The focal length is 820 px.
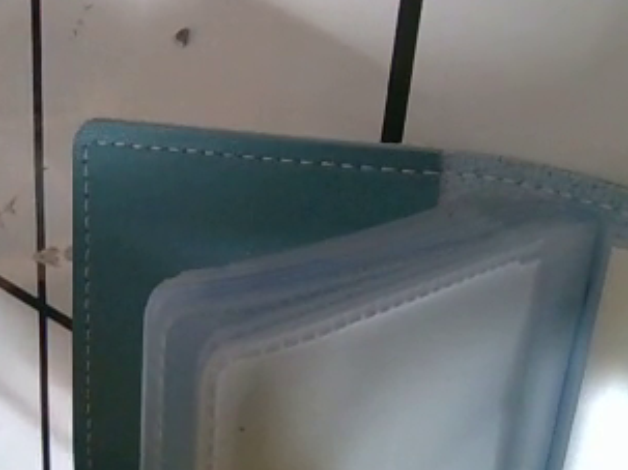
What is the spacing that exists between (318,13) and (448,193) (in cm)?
4.1

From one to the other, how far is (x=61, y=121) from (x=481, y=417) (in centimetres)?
12.8

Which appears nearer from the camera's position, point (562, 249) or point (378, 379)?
point (378, 379)

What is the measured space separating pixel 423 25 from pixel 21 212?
0.417ft

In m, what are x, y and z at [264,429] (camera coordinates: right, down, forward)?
(-0.005, 0.017, 0.073)

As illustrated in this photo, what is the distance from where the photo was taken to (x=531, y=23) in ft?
0.386

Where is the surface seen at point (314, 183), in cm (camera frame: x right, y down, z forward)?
(0.0, -0.7, 11.7)

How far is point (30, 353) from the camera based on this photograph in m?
0.223

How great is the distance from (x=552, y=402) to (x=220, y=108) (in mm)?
80

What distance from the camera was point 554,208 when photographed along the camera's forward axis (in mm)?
114

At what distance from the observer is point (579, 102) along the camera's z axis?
0.381 ft

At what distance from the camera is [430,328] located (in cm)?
8.8

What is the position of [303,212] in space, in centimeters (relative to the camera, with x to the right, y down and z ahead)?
(-0.2, -0.3, 11.8)

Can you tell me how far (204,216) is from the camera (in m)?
0.122

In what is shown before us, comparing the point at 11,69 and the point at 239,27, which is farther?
the point at 11,69

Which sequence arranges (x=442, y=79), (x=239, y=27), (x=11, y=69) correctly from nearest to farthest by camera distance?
1. (x=442, y=79)
2. (x=239, y=27)
3. (x=11, y=69)

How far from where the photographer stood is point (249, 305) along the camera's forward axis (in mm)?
72

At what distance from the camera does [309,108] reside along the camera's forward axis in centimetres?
14.4

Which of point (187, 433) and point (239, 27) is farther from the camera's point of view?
point (239, 27)

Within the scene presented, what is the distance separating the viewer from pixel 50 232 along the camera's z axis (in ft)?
0.668

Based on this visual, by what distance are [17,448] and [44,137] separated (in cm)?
10.4

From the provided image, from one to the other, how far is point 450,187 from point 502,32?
0.023m

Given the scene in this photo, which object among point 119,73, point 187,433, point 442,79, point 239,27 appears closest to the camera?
point 187,433
